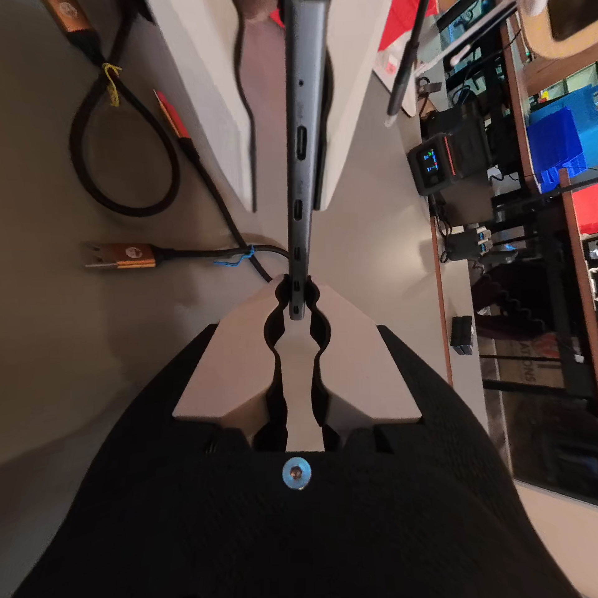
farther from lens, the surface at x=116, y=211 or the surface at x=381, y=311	surface at x=381, y=311
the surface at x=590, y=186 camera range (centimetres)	126
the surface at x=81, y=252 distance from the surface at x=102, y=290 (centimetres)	2
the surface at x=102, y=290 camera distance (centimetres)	13
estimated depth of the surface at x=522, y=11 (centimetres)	30
